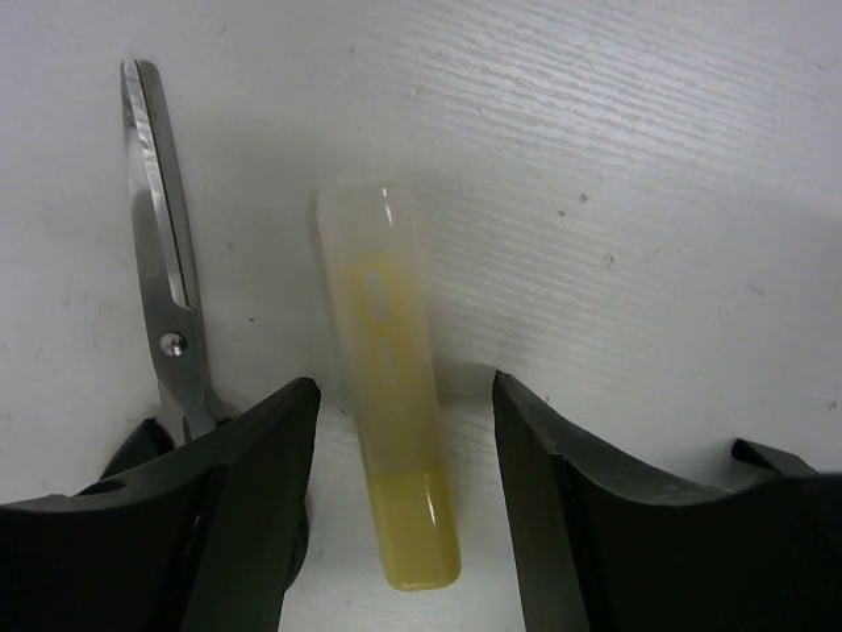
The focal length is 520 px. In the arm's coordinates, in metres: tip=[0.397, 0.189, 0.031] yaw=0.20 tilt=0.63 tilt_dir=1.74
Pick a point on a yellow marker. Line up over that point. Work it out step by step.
Yellow marker: at (388, 435)
Going straight down, the gripper lands at: (405, 387)
Offset right in the picture ≈ -0.004 m
Offset up in the picture ≈ -0.009 m
Picture right, in the arm's axes = (cos(yaw), sin(yaw)) = (cos(0.20), sin(0.20)) = (0.980, 0.199)
Picture up, in the arm's axes = (-sin(yaw), cos(yaw)) = (-0.199, 0.980)
Move = offset right × picture right + offset up × picture up = -0.004 × (0.980, 0.199) + (-0.009) × (-0.199, 0.980) = (-0.002, -0.010) m
New position = tip + move = (0.397, 0.189) + (-0.002, -0.010) = (0.395, 0.179) m
Length of the move = √((-0.002)² + (-0.010)²) = 0.010 m
Lined up before moving (within 0.02 m)? 0.010 < 0.02, so yes
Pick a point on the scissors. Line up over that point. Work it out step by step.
Scissors: at (166, 316)
Going straight down, the gripper lands at: (405, 387)
Offset right in the picture ≈ -0.065 m
Offset up in the picture ≈ 0.022 m
Picture right, in the arm's axes = (cos(yaw), sin(yaw)) = (cos(0.20), sin(0.20)) = (0.980, 0.199)
Picture up, in the arm's axes = (-sin(yaw), cos(yaw)) = (-0.199, 0.980)
Move = offset right × picture right + offset up × picture up = -0.065 × (0.980, 0.199) + 0.022 × (-0.199, 0.980) = (-0.068, 0.009) m
New position = tip + move = (0.397, 0.189) + (-0.068, 0.009) = (0.329, 0.198) m
Length of the move = √((-0.068)² + 0.009²) = 0.069 m
Lined up before moving (within 0.02 m)? 0.069 ≥ 0.02, so no
